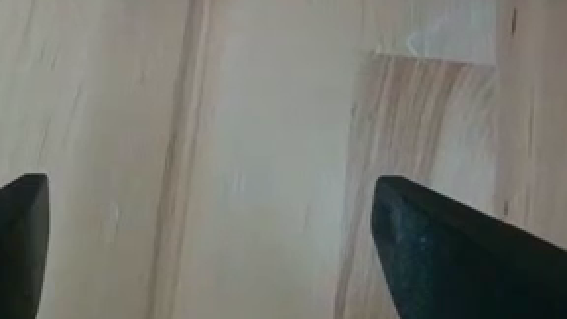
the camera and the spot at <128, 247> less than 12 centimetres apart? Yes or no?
No.
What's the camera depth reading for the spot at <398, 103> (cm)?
About 21.3 centimetres.
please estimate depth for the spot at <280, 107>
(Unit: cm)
About 21.1 centimetres.
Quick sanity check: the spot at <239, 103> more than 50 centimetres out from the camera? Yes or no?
No.
